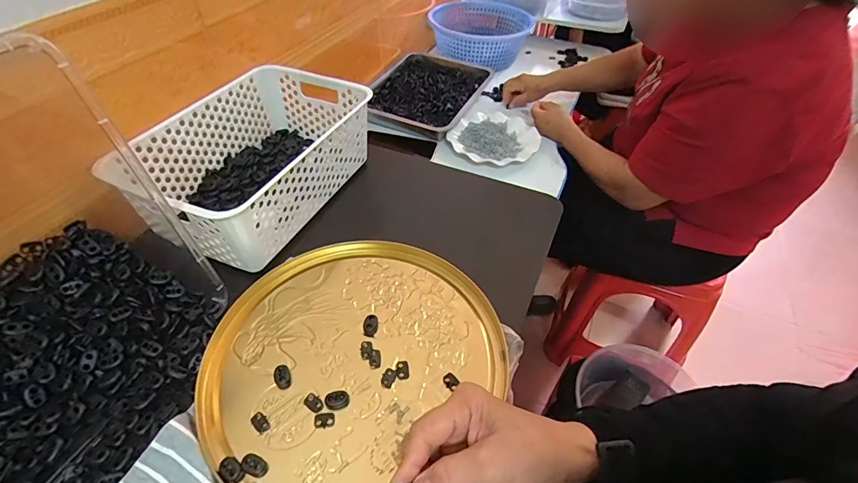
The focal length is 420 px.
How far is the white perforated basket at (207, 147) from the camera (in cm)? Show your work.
Edges: (324, 76), (168, 241)
True size ~ 30.5 cm
Size in pixels = sqrt((324 - 168)**2 + (241 - 76)**2) = 227 px
Depth = focal length * true size / size in pixels = 420 * 30.5 / 227 = 56.4 cm
